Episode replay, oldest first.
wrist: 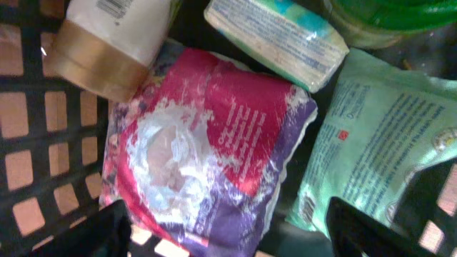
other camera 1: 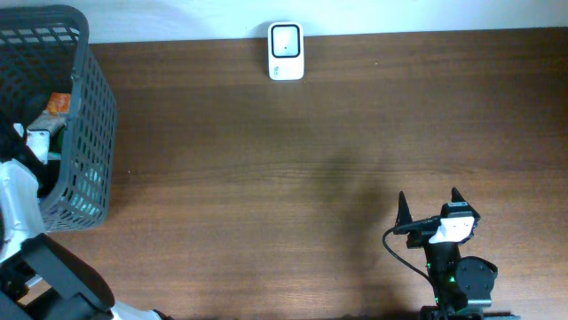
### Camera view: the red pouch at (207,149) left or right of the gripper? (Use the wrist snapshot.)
Left.

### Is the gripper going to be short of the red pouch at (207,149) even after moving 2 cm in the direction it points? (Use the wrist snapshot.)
Yes.

